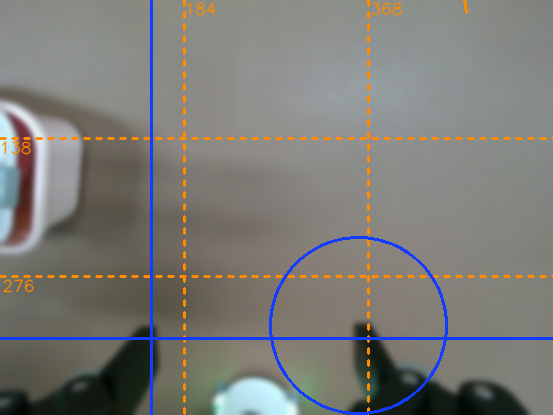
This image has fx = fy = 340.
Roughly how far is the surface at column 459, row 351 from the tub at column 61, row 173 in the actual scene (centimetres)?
82.4 centimeters
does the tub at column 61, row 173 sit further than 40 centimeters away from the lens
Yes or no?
yes
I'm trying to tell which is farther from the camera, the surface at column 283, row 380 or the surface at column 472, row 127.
the surface at column 283, row 380
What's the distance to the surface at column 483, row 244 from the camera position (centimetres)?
62.9 centimeters
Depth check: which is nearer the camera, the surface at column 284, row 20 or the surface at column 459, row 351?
the surface at column 284, row 20
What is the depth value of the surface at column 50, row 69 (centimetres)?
59.9 centimeters
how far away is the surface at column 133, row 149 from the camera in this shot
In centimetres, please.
62.6 centimeters
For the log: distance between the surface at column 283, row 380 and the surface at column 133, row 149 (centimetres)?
57.3 centimeters
